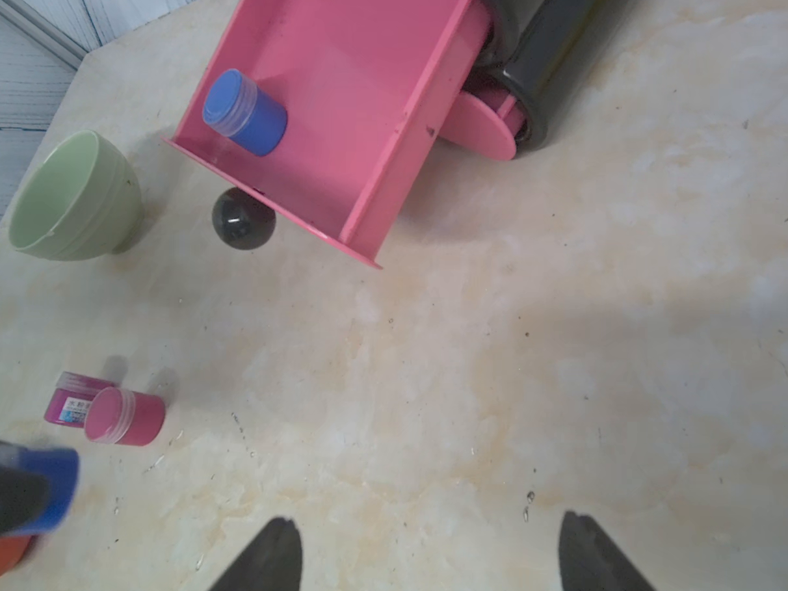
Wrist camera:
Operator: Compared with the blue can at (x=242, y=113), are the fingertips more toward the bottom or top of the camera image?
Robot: The fingertips are closer to the bottom edge than the blue can at (x=242, y=113).
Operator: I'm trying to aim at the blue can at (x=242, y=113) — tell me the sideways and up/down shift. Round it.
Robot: Getting the TCP in line with the blue can at (x=242, y=113) takes 4 inches left and 2 inches up.
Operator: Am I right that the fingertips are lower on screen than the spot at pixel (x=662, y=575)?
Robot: No.
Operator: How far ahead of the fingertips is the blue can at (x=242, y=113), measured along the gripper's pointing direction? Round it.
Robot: In the pointing direction, the distance still to close between the jaws and the blue can at (x=242, y=113) is 7 inches.
